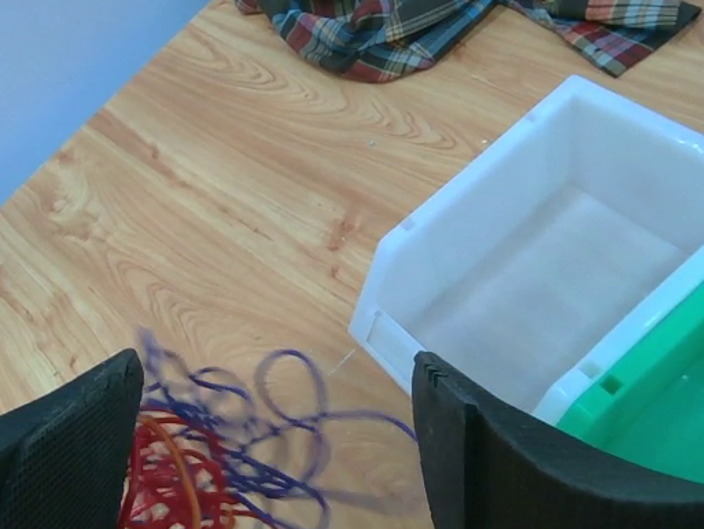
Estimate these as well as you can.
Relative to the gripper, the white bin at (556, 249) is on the right.
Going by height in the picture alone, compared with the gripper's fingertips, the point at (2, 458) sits lower.
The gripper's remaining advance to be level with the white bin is 16.6cm.
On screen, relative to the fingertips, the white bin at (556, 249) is higher.
